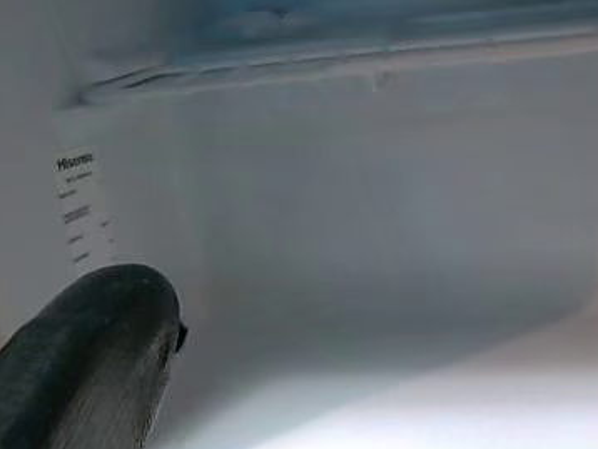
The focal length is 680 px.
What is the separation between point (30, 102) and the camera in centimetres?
29.5

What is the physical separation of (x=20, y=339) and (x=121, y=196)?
0.29 m

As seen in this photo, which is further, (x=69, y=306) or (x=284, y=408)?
(x=284, y=408)

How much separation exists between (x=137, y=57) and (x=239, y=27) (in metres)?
0.09

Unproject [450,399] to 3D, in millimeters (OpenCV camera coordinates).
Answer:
(84, 97, 366)

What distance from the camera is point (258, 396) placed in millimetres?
388

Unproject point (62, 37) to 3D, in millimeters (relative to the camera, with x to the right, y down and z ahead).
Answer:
(-107, -85, 317)

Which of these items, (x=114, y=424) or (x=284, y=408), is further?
(x=284, y=408)

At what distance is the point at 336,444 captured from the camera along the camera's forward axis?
339 mm

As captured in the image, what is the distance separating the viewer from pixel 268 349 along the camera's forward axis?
17.14 inches

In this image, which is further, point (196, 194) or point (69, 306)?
point (196, 194)

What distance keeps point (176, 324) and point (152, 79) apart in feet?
0.93

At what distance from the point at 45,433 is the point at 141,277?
3.3 cm

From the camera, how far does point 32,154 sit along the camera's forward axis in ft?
0.97

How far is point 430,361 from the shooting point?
40.7 cm

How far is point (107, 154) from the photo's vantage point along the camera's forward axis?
345 mm

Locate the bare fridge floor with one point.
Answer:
(448,434)

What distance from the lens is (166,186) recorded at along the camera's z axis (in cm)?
40.5
